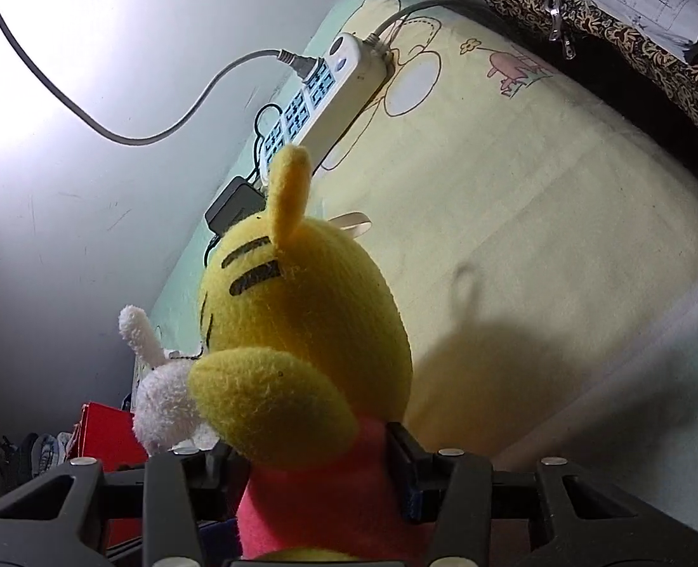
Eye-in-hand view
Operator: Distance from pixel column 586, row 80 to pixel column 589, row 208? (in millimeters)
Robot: ~356 mm
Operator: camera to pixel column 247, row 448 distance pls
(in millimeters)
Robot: ~99 mm
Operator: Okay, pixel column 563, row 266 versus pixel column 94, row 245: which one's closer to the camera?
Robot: pixel column 563, row 266
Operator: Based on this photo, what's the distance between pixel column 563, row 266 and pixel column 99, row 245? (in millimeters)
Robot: ~749 mm
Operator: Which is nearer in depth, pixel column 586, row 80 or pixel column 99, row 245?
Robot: pixel column 586, row 80
